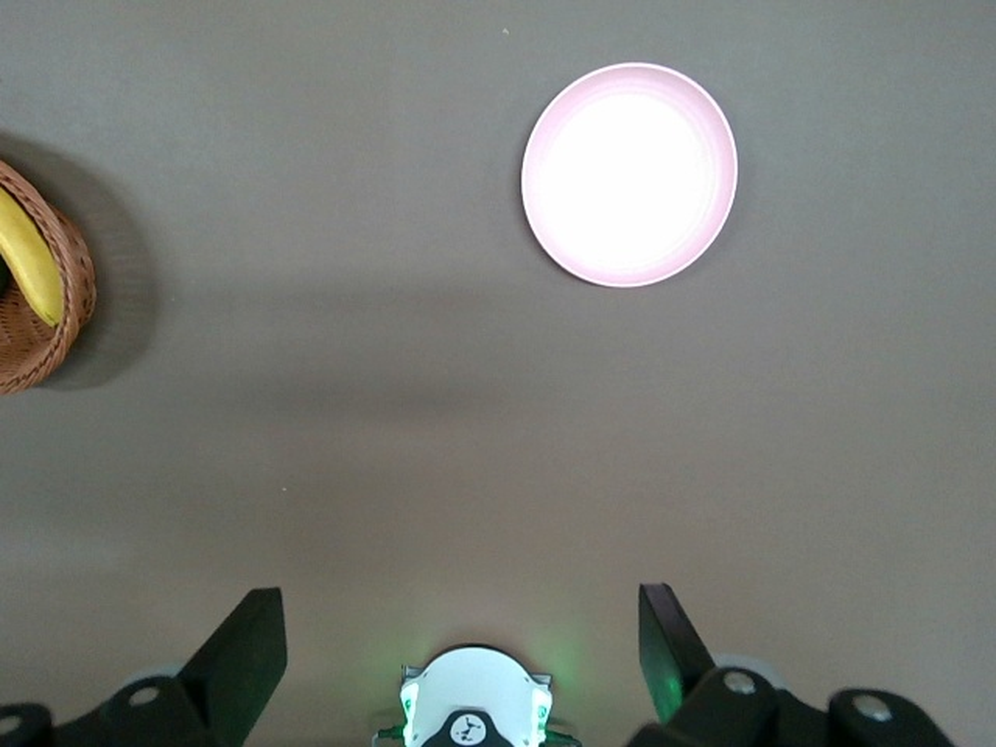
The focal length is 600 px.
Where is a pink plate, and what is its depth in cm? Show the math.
Position in the image: (631, 151)
Opposite edges: (629, 64), (629, 285)
Size in pixels = 285 - 64 = 221 px
Actual size ≈ 19.8 cm
Distance = focal length * actual size / size in pixels = 600 * 19.8 / 221 = 53.8 cm
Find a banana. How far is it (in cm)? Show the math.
Position in the image: (25, 252)
Opposite edges: (10, 267), (48, 245)
Size in pixels = sqrt((48 - 10)^2 + (267 - 245)^2) = 44 px
Actual size ≈ 3.9 cm
Distance = focal length * actual size / size in pixels = 600 * 3.9 / 44 = 53.2 cm
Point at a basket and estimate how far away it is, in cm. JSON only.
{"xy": [33, 346], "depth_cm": 62.1}
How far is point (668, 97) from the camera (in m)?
0.54
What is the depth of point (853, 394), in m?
0.63
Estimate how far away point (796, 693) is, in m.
0.74
